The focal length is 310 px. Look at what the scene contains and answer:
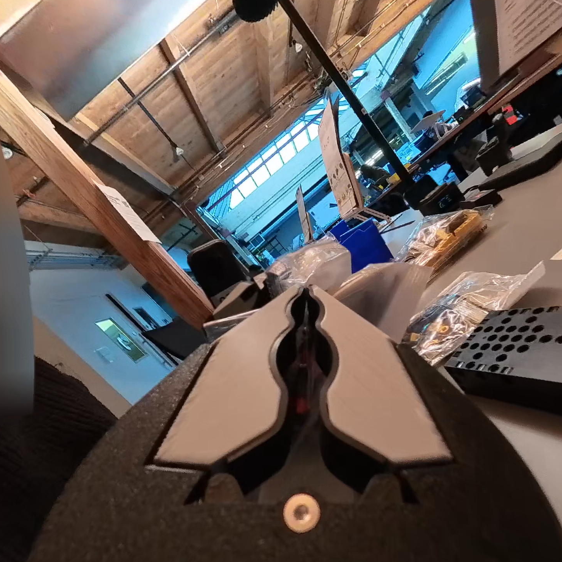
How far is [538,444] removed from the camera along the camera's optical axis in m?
0.128

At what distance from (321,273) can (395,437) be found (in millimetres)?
109

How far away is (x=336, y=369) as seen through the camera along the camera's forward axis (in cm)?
8.7

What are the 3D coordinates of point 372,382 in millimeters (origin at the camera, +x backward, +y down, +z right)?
(-78, 27, 25)

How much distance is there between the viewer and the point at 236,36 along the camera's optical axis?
437.7cm

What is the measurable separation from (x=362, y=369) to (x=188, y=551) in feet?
0.184

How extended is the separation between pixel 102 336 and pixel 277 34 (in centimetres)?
474.2

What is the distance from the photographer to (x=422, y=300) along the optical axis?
1.213 feet

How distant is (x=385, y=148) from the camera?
5.498ft

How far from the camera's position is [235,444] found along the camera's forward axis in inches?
2.54

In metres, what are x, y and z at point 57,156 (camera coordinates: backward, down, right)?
(-1.959, -0.663, -1.211)

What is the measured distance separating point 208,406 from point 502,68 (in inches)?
18.63

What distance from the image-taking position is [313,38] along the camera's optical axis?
5.461ft

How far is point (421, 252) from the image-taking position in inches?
16.64

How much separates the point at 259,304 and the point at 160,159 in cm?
581.1

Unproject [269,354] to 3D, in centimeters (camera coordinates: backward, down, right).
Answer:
(-9.1, 2.2, -0.3)

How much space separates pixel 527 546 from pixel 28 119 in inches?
98.30

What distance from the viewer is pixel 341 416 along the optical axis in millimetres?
69
